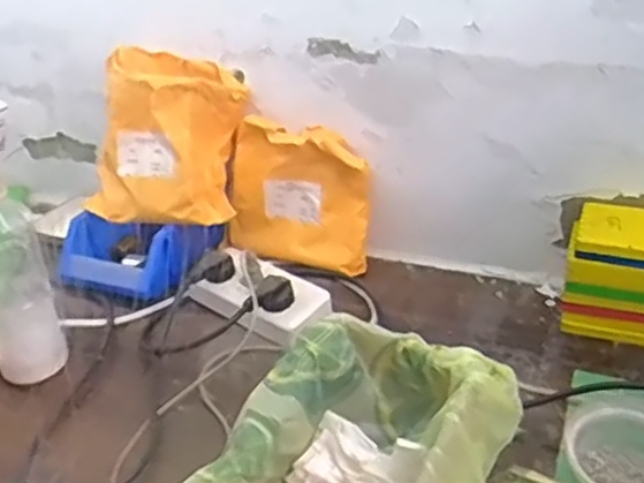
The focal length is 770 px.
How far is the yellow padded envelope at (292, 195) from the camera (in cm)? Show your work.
Opposite edges: (318, 125), (318, 268)
Physical size ≈ 16.4 cm
Size in pixels = 268 − 125 = 143 px
Distance = focal length × physical size ÷ size in pixels = 770 × 16.4 ÷ 143 = 88.3 cm
